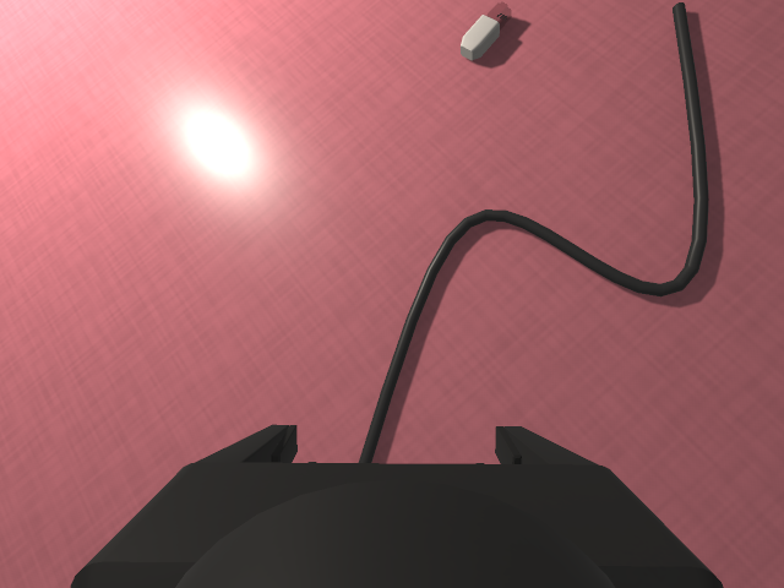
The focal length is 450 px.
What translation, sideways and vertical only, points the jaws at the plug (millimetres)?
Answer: Right 58 millimeters, up 202 millimeters.
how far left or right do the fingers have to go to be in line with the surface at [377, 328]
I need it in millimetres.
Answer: Left 11 millimeters.
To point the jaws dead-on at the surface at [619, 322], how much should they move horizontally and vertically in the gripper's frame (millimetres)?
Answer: Right 120 millimeters, up 20 millimeters.
